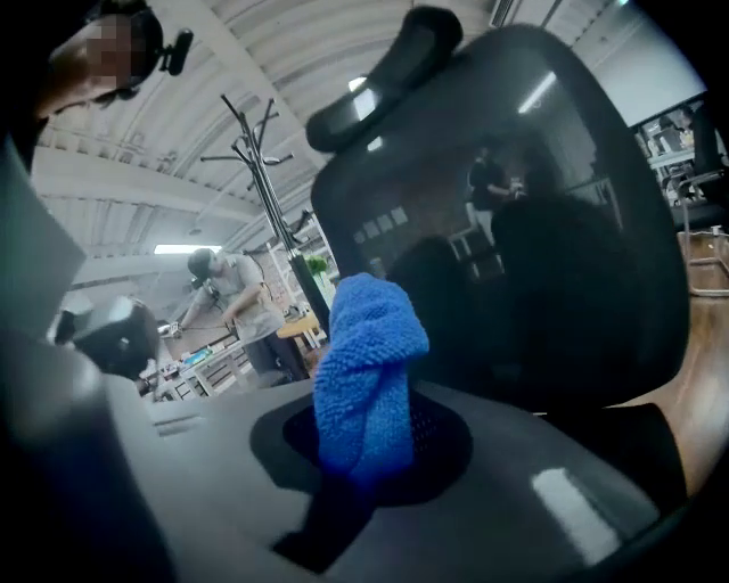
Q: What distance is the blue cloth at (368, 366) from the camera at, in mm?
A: 65mm.
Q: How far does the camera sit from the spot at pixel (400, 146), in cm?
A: 19.6cm.
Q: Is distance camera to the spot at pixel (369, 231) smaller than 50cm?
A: Yes.
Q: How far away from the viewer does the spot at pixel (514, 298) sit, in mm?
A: 137mm.
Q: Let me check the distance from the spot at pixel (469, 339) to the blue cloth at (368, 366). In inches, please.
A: 6.1in.
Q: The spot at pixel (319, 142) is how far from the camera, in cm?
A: 27.7cm.
